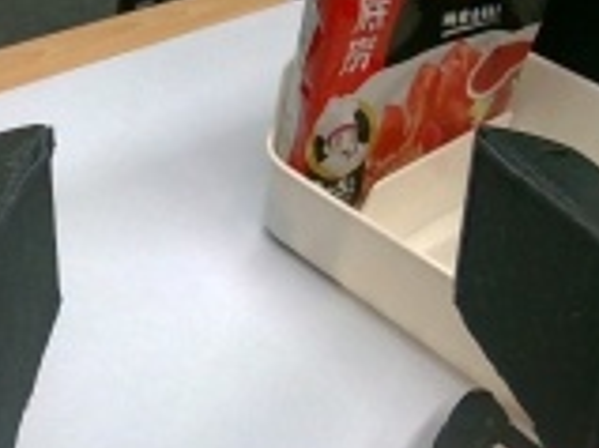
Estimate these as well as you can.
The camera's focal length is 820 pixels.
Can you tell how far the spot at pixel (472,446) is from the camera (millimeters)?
323mm
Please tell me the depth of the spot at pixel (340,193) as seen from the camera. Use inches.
15.6in
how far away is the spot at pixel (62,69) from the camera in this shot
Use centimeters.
53.4cm
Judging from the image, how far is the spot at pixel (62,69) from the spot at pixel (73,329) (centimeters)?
24.9cm
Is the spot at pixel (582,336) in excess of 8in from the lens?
nope
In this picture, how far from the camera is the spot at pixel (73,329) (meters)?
0.344m
